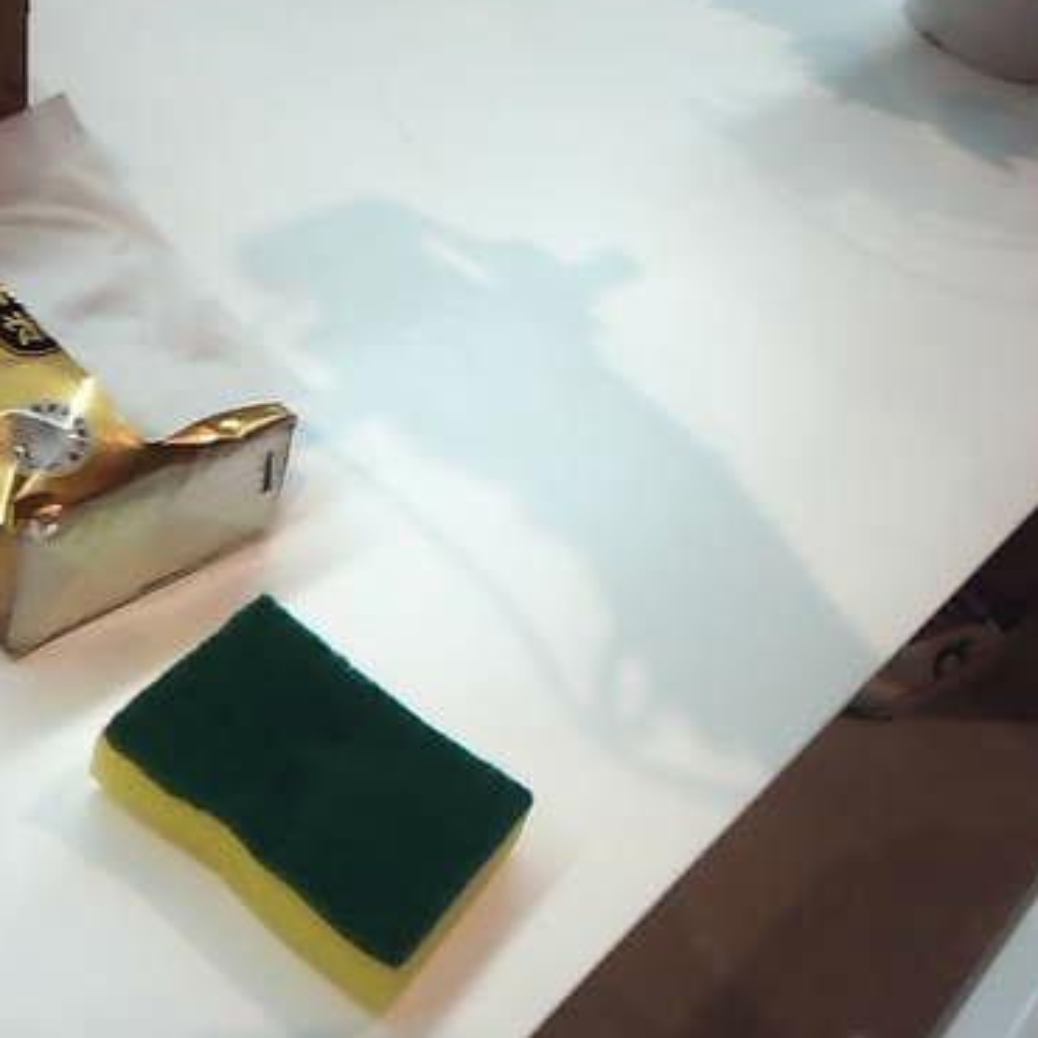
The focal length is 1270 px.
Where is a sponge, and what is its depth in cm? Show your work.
Pixel: (340, 814)
Endpoints: (166, 674), (462, 911)
Apparent size = sqrt((462 - 166)^2 + (911 - 674)^2) = 379 px
Actual size ≈ 10.4 cm
Depth = focal length * actual size / apparent size = 1270 * 10.4 / 379 = 34.8 cm
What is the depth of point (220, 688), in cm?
35.6
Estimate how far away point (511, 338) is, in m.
0.539
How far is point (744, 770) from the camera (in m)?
0.428
